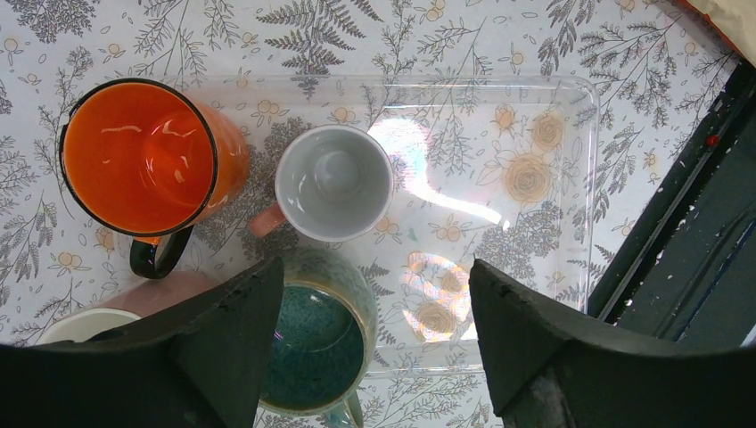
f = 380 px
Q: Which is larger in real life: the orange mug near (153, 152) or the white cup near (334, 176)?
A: The orange mug.
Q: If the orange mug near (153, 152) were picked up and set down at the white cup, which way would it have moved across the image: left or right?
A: Right.
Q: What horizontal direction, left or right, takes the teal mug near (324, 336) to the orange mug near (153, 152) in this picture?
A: Left.
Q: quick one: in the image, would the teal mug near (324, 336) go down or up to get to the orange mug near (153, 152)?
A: Up.
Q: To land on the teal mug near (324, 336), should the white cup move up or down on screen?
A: Down.
